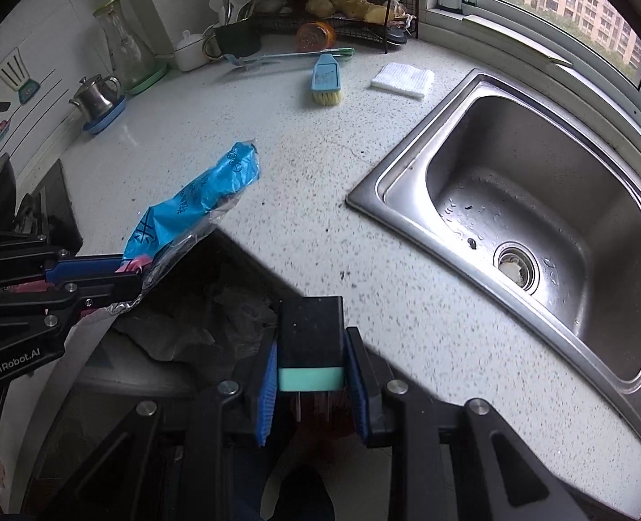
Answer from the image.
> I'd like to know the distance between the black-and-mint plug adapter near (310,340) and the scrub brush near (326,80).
They're about 32 centimetres apart.
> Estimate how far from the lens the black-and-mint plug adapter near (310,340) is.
Depth: 10 centimetres.
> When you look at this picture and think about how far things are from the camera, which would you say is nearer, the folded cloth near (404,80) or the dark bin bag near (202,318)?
The folded cloth, it seems.
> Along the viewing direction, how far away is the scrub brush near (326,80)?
About 29 centimetres from the camera.
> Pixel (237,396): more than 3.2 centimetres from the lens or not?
Yes.
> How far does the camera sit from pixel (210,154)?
I'd say 28 centimetres.
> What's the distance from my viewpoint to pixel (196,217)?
I'd say 12 centimetres.
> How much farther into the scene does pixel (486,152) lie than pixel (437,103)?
Just about 13 centimetres.
